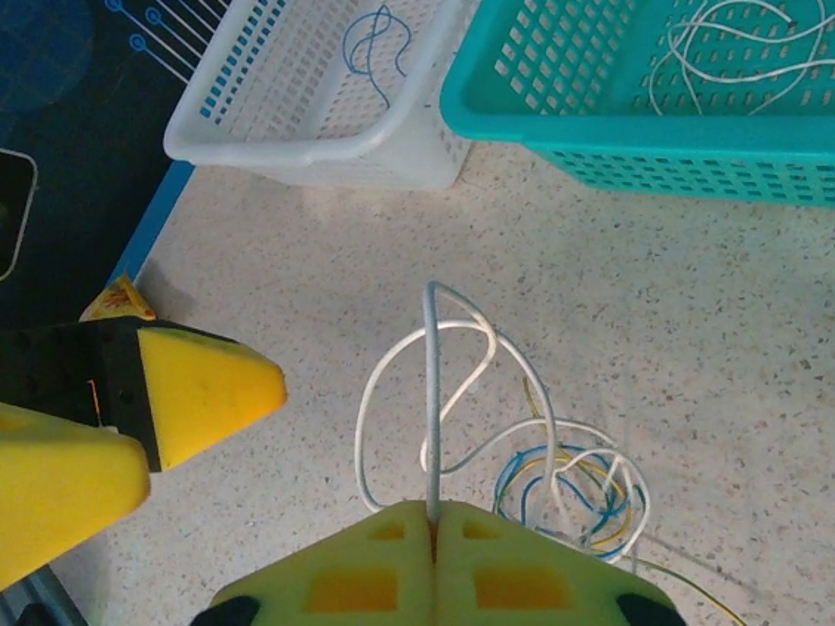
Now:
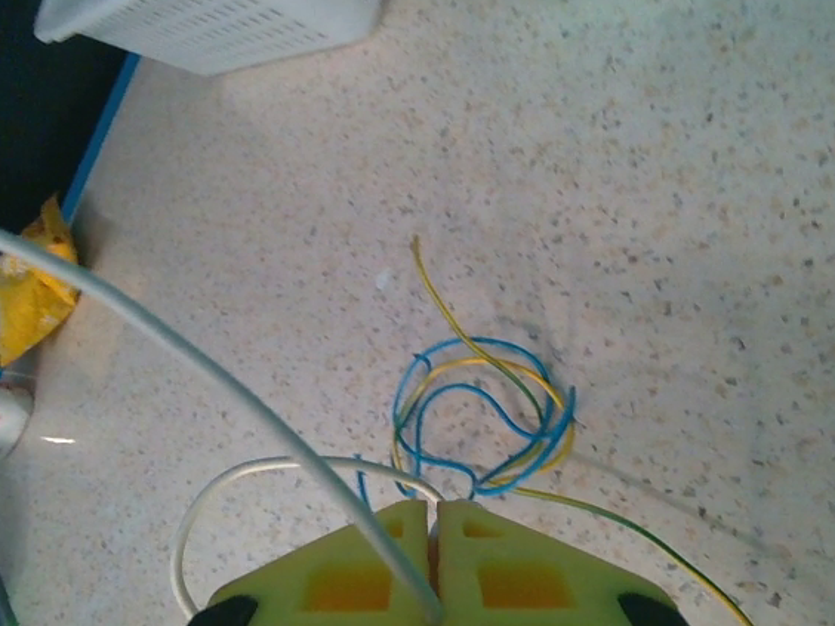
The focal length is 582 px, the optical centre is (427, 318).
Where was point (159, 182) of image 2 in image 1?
[239, 268]
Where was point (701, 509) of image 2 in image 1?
[718, 567]
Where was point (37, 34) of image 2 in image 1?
[167, 151]
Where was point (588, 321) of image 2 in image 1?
[639, 437]
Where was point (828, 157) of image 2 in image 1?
[794, 350]
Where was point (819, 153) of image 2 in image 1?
[789, 346]
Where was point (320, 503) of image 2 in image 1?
hidden
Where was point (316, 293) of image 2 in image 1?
[412, 389]
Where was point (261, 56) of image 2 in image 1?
[352, 185]
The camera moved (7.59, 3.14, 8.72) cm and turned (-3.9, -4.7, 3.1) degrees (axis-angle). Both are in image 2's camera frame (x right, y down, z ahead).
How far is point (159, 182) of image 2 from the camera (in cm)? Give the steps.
Same point in image 1: (239, 268)
Lens distortion: small
Without the rotation = (239, 268) rotated by (3.9, 4.7, -3.1) degrees = (286, 238)
Parallax in x = 286 - 159 = 127 px
Pixels from centre = 286 - 427 = -141 px
Depth = (focal length * move right - pixels from centre * move ahead) / parallax = (582 * 7.59 - (-141) * 8.72) / 127 = (4417.38 - (-1229.52)) / 127 = 5646.9 / 127 = 44.5 cm
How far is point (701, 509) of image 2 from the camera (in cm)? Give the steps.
Same point in image 1: (718, 567)
Lens distortion: small
Without the rotation = (718, 567) rotated by (3.9, 4.7, -3.1) degrees = (784, 514)
Parallax in x = 784 - 701 = 83 px
Pixels from centre = 784 - 427 = 357 px
Depth = (focal length * move right - pixels from centre * move ahead) / parallax = (582 * 7.59 - 357 * 8.72) / 83 = (4417.38 - 3113.04) / 83 = 1304.34 / 83 = 15.7 cm
